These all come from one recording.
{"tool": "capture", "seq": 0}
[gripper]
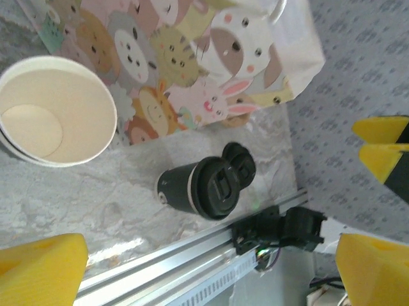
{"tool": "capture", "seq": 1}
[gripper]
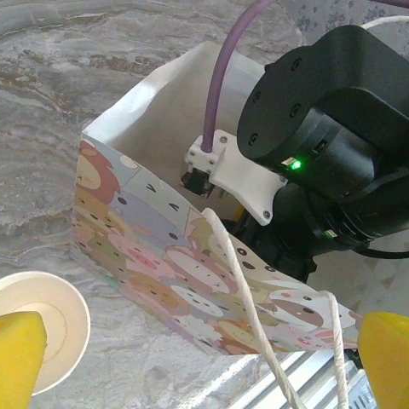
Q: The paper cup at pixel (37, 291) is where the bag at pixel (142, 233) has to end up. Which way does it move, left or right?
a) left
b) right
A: a
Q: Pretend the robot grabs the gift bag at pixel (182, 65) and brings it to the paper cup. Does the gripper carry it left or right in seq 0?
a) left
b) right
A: a
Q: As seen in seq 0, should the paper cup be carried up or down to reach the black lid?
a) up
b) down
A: b
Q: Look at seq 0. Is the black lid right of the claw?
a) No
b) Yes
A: b
